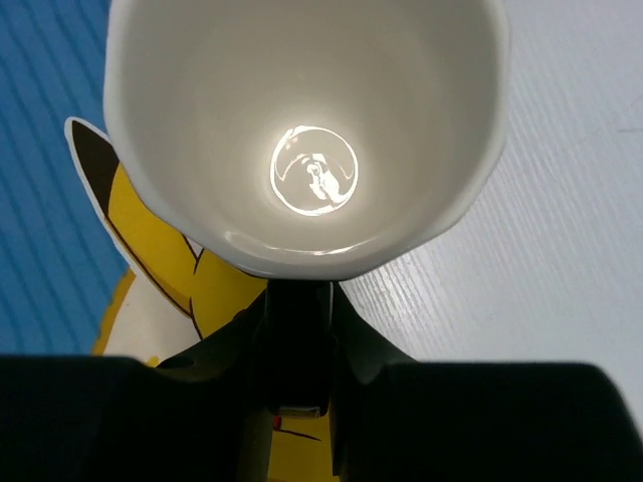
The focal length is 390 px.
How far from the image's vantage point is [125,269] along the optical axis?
186 mm

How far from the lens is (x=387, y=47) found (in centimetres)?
10.1

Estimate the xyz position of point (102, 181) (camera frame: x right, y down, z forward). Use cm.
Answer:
(-10.4, -3.1, 18.6)

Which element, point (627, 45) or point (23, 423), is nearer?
point (23, 423)

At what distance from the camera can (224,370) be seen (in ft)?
0.21

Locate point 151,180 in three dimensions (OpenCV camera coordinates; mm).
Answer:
(-34, -13, 79)

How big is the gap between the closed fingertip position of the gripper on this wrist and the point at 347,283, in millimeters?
42

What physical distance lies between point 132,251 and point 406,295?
0.432ft

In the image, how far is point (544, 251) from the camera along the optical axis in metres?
0.19

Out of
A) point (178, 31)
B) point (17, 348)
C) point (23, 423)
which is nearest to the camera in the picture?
point (23, 423)

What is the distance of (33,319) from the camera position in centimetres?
18.5

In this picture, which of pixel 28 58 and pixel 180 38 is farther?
pixel 28 58

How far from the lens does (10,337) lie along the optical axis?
0.605 ft

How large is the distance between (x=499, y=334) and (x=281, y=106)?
0.479 feet

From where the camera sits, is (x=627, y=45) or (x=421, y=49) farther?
(x=627, y=45)

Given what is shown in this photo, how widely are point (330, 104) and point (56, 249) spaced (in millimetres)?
153

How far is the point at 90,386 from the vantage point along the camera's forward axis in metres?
0.03

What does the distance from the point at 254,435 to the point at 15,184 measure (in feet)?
0.61

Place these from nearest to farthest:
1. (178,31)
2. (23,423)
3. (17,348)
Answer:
1. (23,423)
2. (178,31)
3. (17,348)

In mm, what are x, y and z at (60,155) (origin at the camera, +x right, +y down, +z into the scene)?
(-125, -44, 187)

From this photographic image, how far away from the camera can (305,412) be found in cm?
10.4

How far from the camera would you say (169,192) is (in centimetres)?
8.3

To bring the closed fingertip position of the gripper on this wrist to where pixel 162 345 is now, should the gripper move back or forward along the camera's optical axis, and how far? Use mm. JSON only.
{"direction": "forward", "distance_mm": 35}

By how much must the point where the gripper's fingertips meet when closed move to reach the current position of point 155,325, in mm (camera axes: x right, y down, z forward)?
(-72, 21, 35)

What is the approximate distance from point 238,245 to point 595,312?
185 mm

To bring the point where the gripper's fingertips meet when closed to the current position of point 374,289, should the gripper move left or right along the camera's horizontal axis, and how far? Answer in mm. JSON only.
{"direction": "right", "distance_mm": 31}

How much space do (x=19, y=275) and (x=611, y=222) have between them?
0.28m
